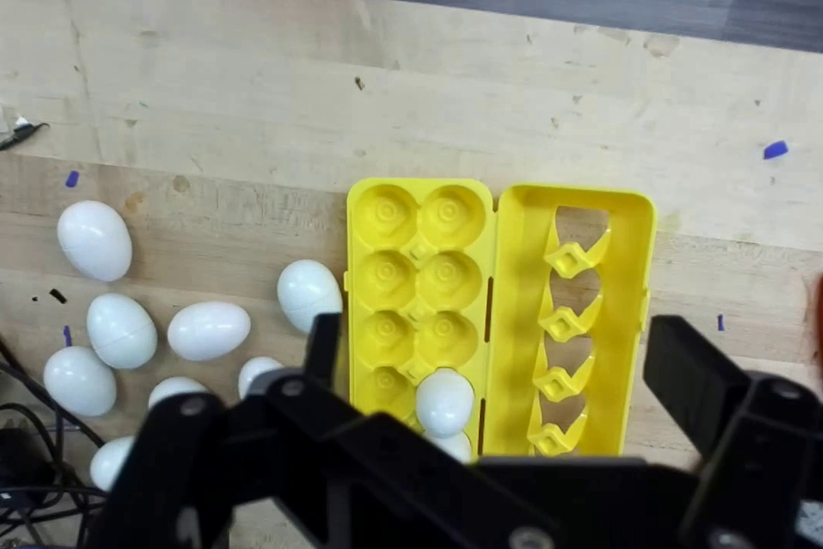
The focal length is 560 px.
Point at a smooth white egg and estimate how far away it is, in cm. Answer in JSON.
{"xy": [444, 401], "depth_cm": 41.5}
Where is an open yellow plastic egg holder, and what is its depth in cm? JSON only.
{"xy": [419, 292], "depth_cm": 41.8}
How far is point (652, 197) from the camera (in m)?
0.42
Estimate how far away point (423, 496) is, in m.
0.08
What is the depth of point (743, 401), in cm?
11.4
